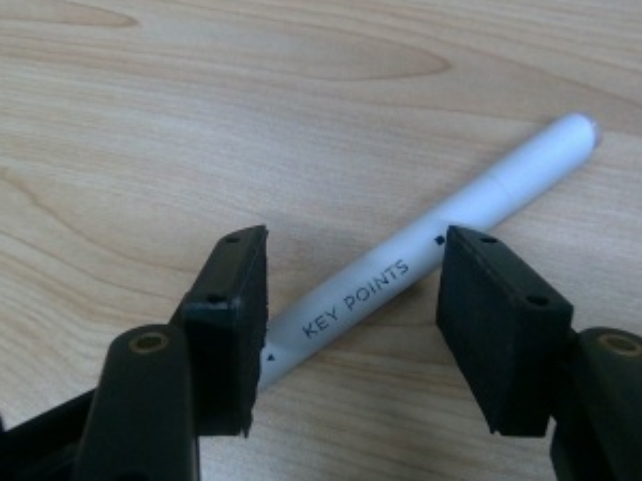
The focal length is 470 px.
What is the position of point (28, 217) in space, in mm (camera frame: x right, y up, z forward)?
(-86, 7, 134)

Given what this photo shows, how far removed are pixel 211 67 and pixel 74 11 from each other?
0.054 m

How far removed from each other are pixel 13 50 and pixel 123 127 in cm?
5.1

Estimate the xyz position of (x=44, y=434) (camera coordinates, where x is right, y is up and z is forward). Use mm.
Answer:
(-38, -26, 62)

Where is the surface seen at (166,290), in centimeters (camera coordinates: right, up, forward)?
(-4.2, -1.4, 12.5)

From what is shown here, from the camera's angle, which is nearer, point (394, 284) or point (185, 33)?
point (394, 284)

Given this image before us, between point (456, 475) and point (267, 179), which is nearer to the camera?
point (456, 475)

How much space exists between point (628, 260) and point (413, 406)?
0.063 m

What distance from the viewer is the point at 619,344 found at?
68 mm

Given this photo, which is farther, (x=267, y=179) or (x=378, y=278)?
(x=267, y=179)

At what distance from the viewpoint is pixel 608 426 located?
57mm

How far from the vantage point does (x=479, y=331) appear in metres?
0.080

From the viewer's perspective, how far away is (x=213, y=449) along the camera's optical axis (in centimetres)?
11.4

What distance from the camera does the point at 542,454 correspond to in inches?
4.20

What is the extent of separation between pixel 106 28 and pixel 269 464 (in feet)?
0.457

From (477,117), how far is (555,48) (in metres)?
0.029

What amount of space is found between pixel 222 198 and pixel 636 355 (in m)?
0.100

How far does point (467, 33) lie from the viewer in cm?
13.4

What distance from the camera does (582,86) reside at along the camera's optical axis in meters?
0.126

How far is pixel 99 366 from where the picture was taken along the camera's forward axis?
122 millimetres

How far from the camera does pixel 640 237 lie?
4.56 inches
